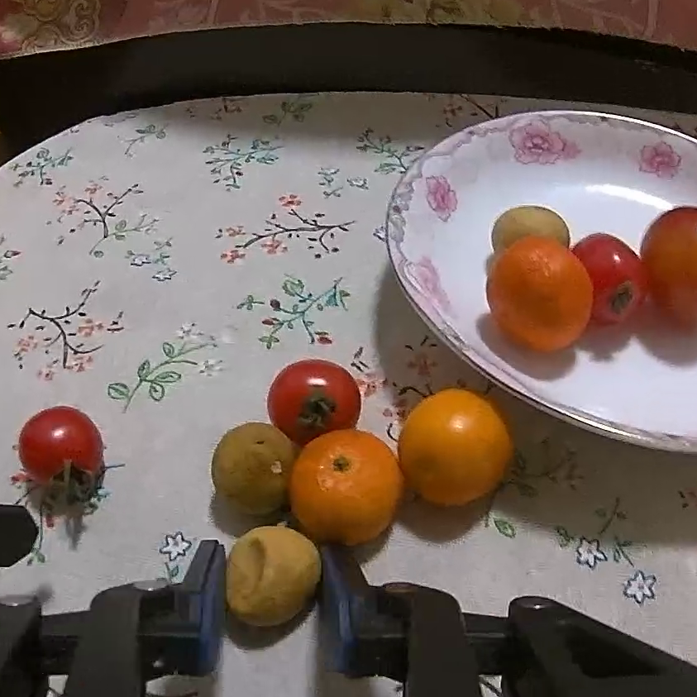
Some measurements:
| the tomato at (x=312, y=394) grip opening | 27 millimetres |
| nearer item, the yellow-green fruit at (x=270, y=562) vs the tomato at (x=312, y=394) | the yellow-green fruit |
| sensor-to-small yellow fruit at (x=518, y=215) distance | 200 millimetres |
